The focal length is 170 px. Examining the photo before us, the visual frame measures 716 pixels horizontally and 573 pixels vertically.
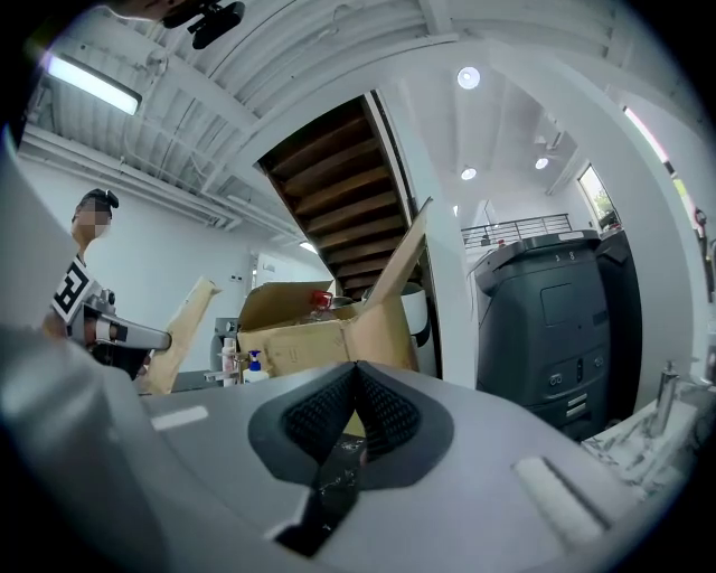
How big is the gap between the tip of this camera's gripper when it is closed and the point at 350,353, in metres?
0.224

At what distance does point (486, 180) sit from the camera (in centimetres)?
443.9

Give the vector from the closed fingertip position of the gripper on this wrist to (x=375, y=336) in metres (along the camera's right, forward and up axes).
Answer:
(0.044, 0.286, -0.078)

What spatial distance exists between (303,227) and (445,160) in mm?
4659

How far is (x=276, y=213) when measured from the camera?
234.6 cm

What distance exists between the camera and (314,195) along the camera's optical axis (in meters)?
1.748

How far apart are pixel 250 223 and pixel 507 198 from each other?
7335 millimetres

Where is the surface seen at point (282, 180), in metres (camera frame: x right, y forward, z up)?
(-0.881, 1.664, 1.148)

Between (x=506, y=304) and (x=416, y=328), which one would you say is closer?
(x=506, y=304)

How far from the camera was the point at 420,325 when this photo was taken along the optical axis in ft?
3.810

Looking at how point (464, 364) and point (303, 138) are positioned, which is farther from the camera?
point (303, 138)

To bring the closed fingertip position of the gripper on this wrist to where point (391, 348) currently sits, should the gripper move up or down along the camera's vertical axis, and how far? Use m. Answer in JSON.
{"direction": "down", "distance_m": 0.140}

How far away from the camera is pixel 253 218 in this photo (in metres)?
2.178

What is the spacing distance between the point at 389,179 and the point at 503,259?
52.86 inches

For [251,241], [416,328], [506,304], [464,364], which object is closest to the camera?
[464,364]

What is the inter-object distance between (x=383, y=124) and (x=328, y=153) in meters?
0.613

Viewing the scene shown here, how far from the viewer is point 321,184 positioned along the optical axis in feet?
5.388

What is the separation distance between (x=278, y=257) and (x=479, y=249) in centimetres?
585.2

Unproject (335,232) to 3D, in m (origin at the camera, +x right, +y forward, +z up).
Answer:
(-0.315, 2.090, 0.628)

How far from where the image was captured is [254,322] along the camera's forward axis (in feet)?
1.997

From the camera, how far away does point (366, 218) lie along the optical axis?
1.865 metres

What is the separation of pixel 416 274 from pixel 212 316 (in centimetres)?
295.5

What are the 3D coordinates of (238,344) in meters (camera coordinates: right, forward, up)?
(-0.464, 0.547, -0.241)

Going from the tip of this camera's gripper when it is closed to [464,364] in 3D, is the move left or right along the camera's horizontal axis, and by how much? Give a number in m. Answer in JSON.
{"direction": "right", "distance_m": 0.313}

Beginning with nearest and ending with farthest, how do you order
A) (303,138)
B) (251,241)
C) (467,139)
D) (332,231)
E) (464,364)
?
(464,364) → (303,138) → (332,231) → (251,241) → (467,139)

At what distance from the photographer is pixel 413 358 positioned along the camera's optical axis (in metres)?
0.676

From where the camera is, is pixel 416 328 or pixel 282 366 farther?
pixel 416 328
